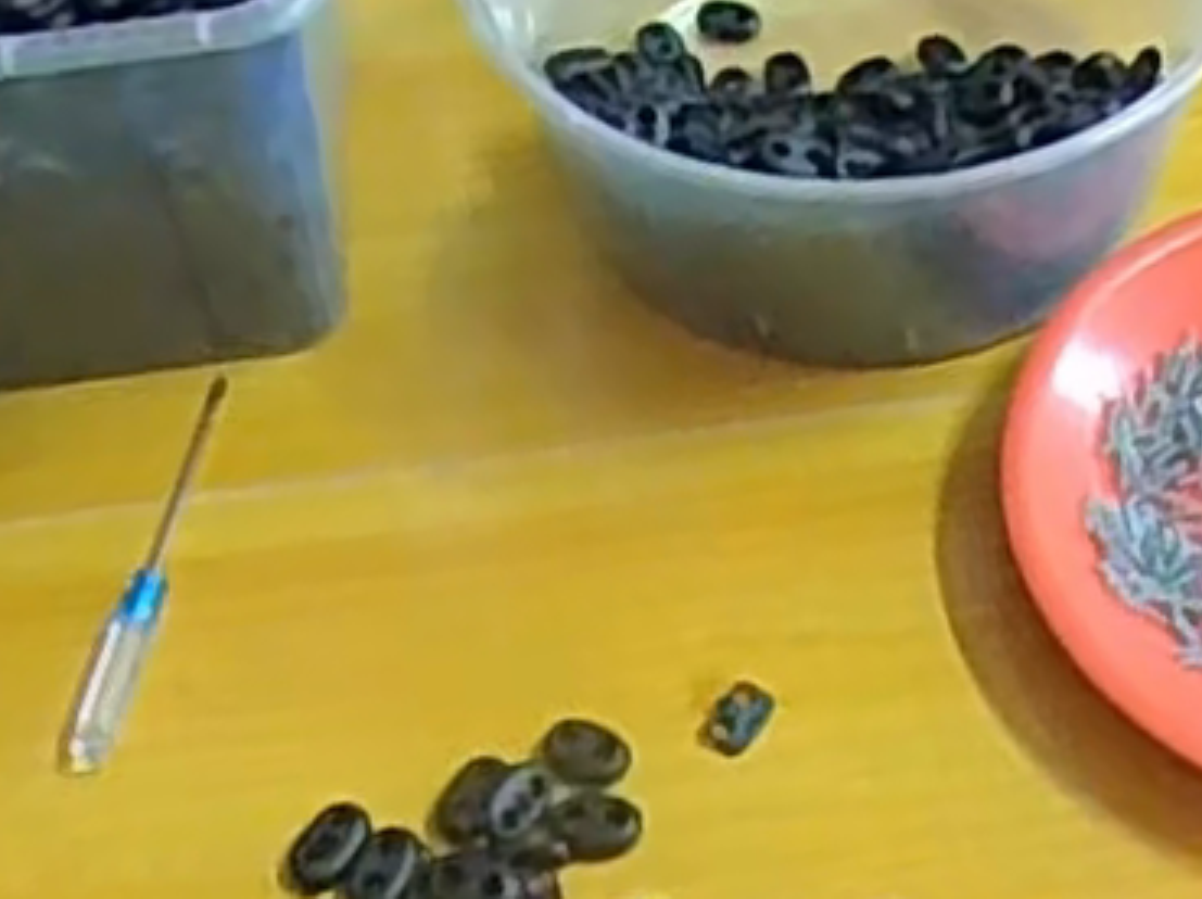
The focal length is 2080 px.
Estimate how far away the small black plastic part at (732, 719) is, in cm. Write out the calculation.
Edges: (759, 684), (714, 753)
True size across the view ≈ 2.0 cm
Apparent size = √((759 - 714)² + (753 - 684)²) = 82 px
Depth = focal length · true size / apparent size = 2080 · 2.0 / 82 = 50.7 cm
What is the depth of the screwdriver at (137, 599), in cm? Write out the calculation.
Edges: (225, 376), (74, 775)
True size across the view ≈ 11.3 cm
Apparent size = √((225 - 74)² + (775 - 376)²) = 427 px
Depth = focal length · true size / apparent size = 2080 · 11.3 / 427 = 55.0 cm
